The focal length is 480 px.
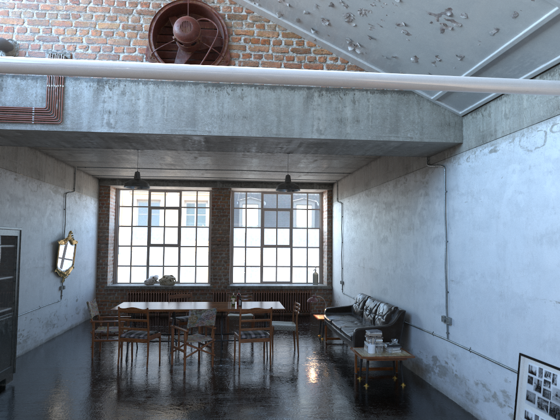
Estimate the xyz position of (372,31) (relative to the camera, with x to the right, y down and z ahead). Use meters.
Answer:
(1.05, -2.01, 5.48)

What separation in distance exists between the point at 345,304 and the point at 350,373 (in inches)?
193

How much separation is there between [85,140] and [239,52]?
2.32 metres

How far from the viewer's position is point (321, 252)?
597 inches

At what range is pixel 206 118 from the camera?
6034 millimetres

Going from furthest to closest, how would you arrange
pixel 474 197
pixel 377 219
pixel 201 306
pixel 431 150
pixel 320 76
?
pixel 377 219 > pixel 201 306 > pixel 431 150 > pixel 474 197 > pixel 320 76

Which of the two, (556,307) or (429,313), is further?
(429,313)

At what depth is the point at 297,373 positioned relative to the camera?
308 inches

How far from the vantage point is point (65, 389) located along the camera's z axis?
22.6 feet

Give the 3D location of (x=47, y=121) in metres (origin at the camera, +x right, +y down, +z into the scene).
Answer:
(-2.80, -1.06, 5.84)

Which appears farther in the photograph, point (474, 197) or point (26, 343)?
point (26, 343)

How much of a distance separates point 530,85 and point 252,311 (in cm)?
613

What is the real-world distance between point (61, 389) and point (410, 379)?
517 cm

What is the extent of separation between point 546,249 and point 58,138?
229 inches

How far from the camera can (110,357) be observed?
8.78 meters

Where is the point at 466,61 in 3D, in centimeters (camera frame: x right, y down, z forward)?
(199, -158, 517)

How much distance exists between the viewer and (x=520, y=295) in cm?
503

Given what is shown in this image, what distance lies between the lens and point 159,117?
235 inches

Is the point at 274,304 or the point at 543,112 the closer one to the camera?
the point at 543,112

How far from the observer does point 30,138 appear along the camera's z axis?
631 cm

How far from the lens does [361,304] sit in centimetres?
975

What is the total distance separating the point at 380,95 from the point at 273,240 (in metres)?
9.34

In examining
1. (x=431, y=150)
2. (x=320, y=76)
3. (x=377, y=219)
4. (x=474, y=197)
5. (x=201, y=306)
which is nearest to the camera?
(x=320, y=76)
